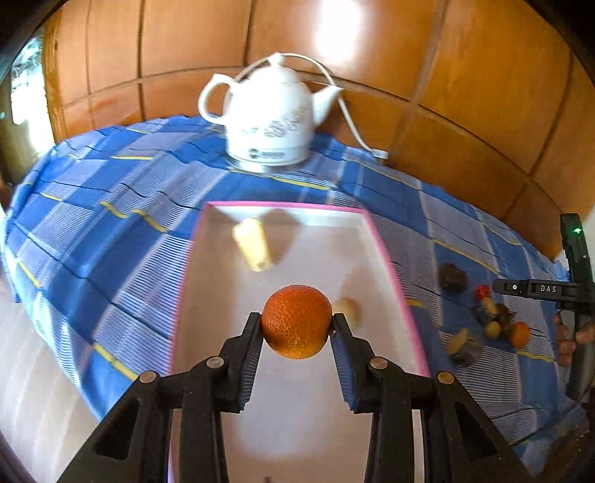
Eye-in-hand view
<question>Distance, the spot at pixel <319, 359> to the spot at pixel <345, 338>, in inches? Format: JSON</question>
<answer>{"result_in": 3.7}</answer>
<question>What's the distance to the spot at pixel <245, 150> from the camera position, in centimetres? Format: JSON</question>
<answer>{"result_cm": 32.5}</answer>
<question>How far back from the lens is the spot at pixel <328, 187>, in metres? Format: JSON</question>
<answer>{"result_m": 0.319}</answer>
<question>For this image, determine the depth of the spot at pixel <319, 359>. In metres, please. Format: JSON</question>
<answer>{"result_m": 0.172}</answer>
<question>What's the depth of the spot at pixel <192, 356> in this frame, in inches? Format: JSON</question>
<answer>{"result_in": 6.1}</answer>
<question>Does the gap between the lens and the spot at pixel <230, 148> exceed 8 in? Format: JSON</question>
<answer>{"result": true}</answer>
